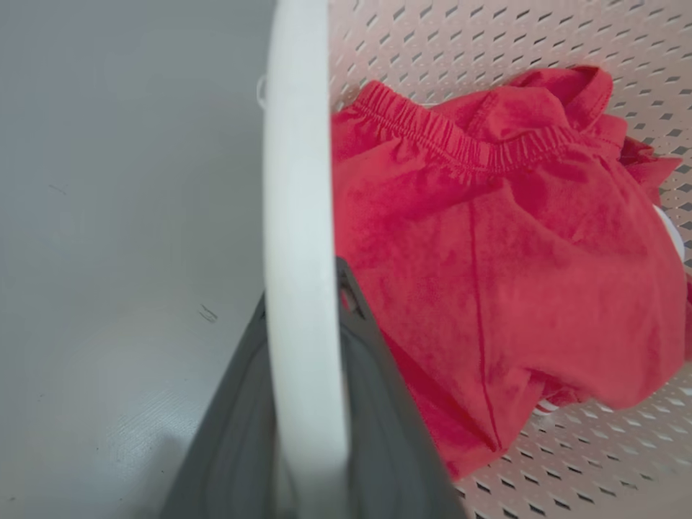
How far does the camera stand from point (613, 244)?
0.144 m

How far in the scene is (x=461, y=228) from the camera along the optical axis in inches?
5.77

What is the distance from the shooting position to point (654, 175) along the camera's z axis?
212 millimetres

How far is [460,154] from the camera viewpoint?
0.538 feet

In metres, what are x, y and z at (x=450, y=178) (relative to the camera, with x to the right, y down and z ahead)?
(0.047, -0.037, 0.164)

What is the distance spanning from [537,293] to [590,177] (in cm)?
5.9

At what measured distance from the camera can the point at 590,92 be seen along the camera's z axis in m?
0.187

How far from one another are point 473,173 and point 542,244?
4.6 centimetres

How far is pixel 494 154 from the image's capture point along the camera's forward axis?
169mm

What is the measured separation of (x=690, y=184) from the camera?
0.218 m

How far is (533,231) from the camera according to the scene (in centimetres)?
14.2

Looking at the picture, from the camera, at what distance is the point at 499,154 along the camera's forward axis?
16.8 cm

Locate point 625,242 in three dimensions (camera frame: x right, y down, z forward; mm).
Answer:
(106, -7, 143)

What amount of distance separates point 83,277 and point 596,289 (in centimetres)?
26.1

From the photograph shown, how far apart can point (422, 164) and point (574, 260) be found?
70mm

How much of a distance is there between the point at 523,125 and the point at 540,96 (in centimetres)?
1.8

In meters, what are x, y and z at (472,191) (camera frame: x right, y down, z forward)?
(0.056, -0.030, 0.162)
